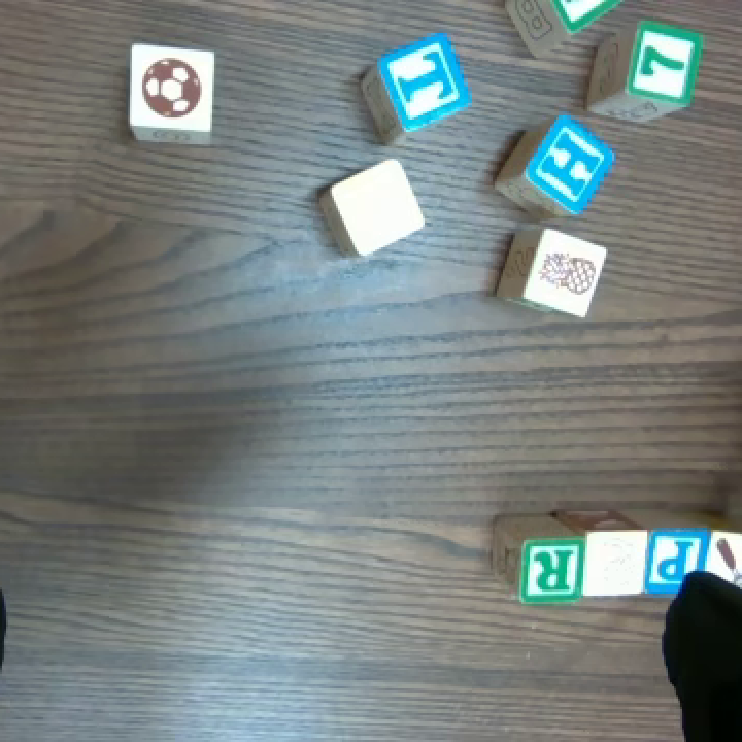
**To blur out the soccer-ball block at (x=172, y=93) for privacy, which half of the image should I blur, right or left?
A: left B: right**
A

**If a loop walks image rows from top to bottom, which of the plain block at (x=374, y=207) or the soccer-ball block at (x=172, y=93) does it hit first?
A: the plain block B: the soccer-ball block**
B

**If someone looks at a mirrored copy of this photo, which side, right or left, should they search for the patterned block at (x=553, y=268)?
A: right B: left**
B

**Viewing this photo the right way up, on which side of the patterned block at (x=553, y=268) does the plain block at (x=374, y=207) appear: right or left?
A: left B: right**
A

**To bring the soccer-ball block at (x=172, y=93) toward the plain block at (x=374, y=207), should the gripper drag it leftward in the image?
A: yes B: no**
B

